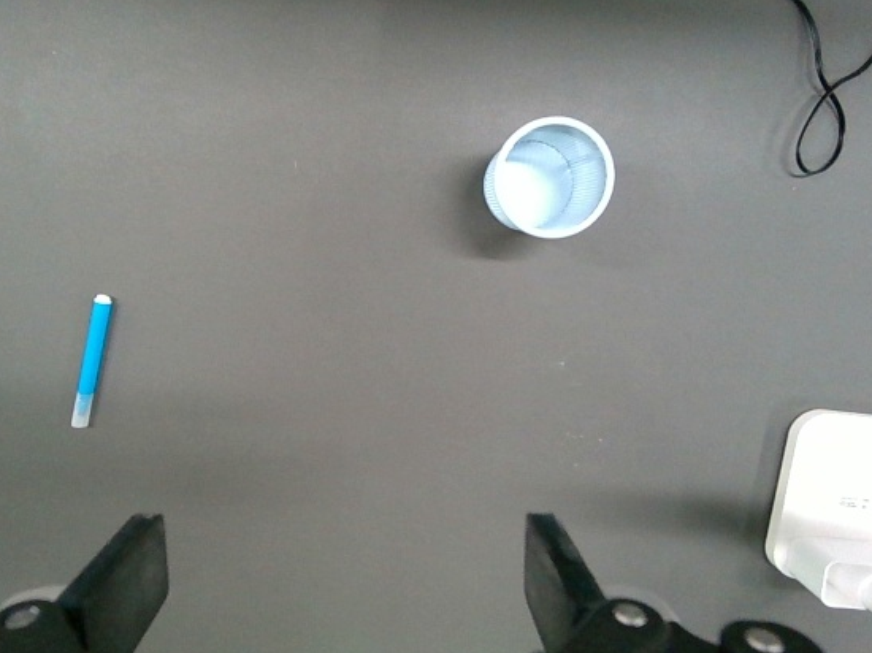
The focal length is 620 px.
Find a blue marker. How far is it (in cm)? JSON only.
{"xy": [103, 301], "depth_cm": 57.6}
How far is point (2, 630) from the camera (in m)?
0.103
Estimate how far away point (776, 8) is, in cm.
52.5
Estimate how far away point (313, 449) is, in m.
0.598
